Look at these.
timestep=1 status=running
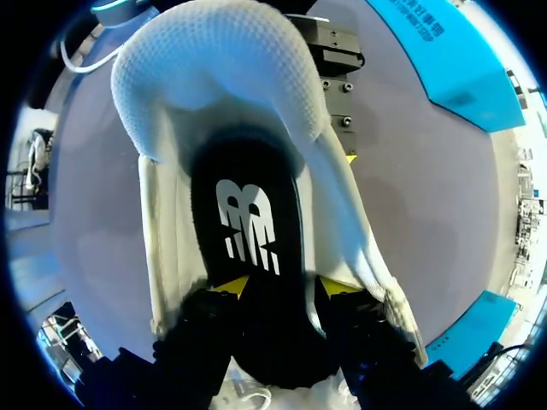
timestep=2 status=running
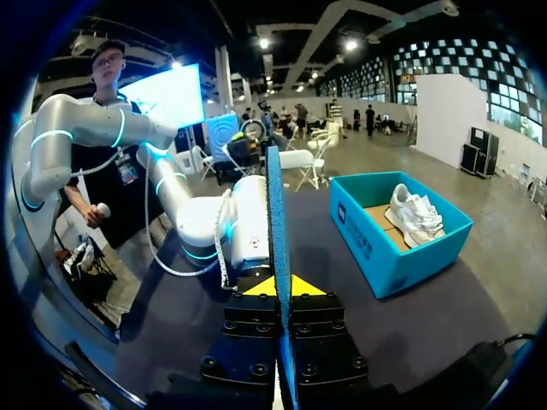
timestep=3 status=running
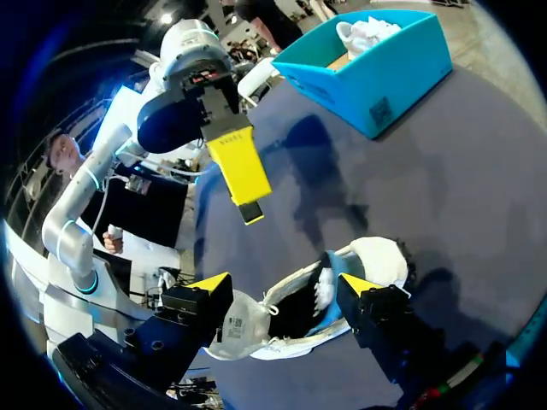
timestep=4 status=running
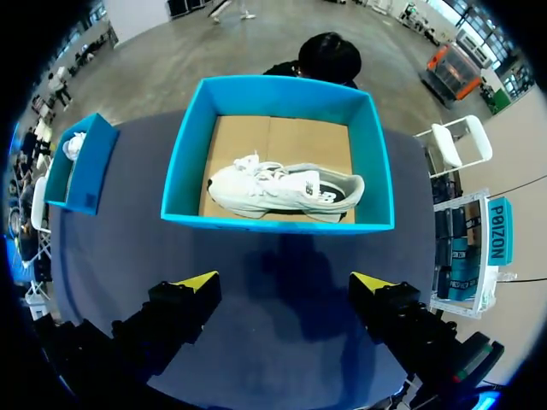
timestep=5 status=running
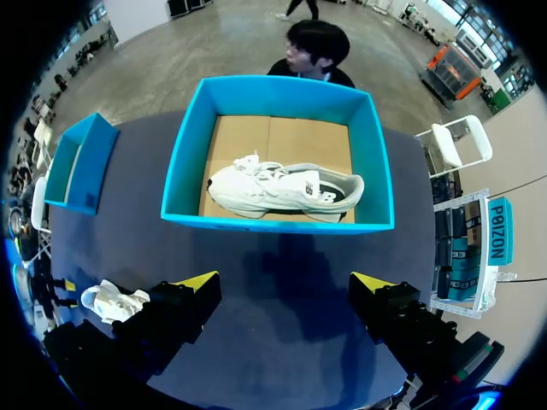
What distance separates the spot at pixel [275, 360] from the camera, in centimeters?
32.0 cm.

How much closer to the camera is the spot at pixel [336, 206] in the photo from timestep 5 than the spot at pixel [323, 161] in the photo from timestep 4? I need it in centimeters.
10.8 cm.

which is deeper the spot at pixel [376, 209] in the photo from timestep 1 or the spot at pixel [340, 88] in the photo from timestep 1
The spot at pixel [376, 209] in the photo from timestep 1.

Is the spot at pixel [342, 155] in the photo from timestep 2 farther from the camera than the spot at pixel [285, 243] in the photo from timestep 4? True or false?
True.

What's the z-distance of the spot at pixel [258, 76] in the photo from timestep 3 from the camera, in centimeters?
119.0 cm.

